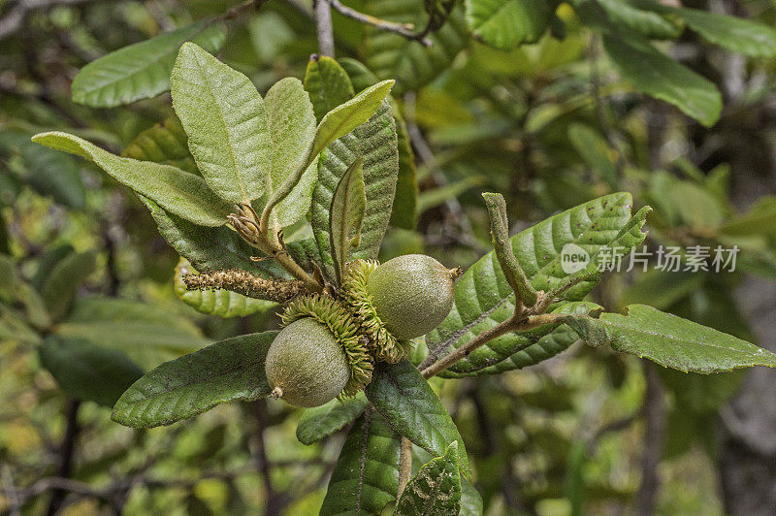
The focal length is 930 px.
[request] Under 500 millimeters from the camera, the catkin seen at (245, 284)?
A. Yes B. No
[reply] A.
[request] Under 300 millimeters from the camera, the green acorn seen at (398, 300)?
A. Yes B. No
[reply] A.
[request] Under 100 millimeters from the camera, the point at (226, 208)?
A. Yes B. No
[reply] B.
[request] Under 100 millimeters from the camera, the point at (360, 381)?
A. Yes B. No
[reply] B.
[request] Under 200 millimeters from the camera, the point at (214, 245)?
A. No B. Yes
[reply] A.
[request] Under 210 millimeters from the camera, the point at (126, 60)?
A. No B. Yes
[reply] A.
